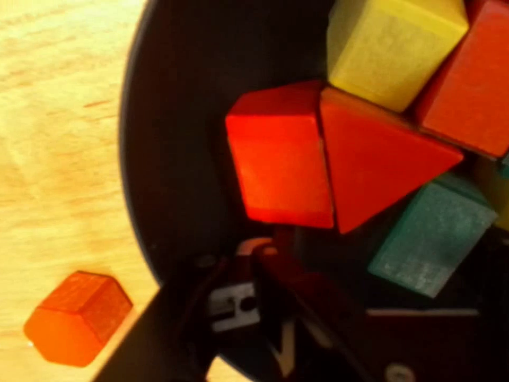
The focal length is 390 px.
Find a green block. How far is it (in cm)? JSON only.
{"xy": [431, 239], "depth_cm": 12.8}
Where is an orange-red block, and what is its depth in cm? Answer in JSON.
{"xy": [500, 79], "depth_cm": 10.1}
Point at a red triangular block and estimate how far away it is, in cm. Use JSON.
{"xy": [378, 159], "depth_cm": 11.0}
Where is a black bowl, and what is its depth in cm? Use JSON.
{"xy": [177, 106], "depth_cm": 10.5}
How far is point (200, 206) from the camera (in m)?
0.123
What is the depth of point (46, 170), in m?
0.181
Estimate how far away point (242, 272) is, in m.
0.117
